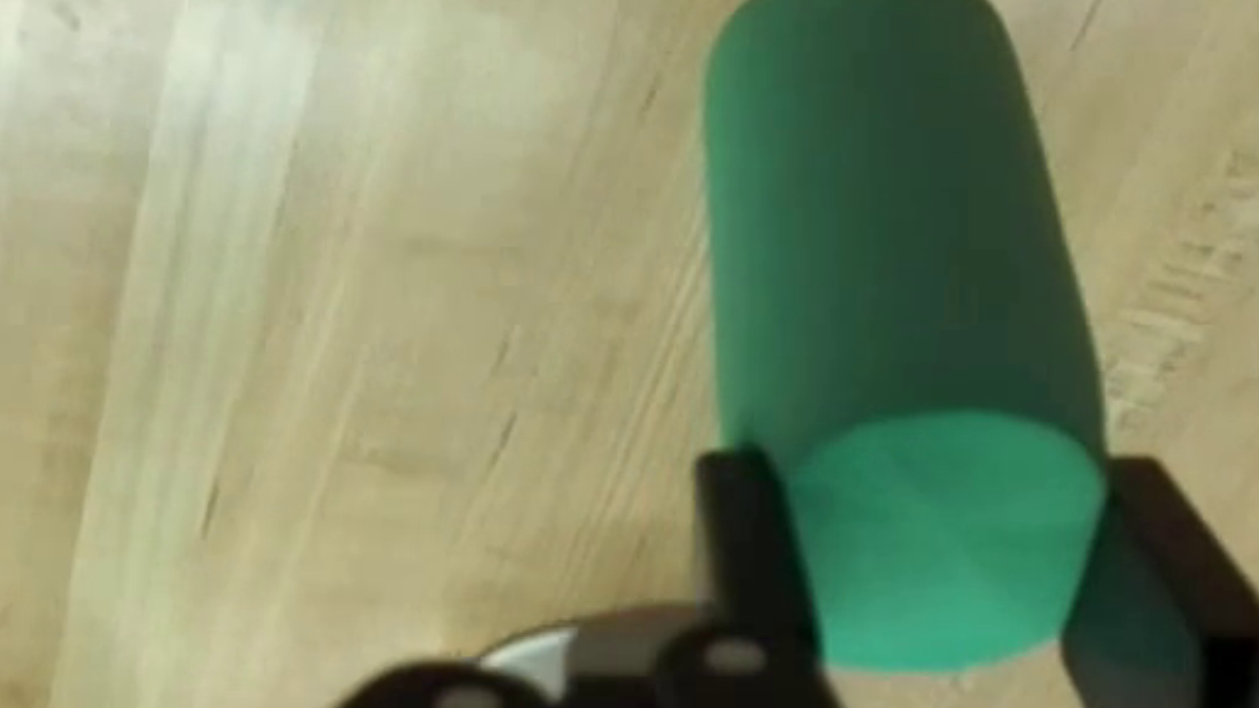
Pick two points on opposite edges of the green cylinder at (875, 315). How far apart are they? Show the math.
Real size ≈ 3.6 cm
Opposite edges: (715, 348), (1074, 276)
Size in pixels = √((1074 − 715)² + (348 − 276)²) = 366 px
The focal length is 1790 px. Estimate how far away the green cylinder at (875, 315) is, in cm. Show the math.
Distance = focal length × real size / size in pixels = 1790 × 3.6 / 366 = 17.6 cm
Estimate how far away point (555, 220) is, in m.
0.37
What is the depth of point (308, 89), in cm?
34.7
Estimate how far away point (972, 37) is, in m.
0.20
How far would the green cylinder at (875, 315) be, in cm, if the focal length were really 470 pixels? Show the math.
Distance = focal length × real size / size in pixels = 470 × 3.6 / 366 = 4.6 cm
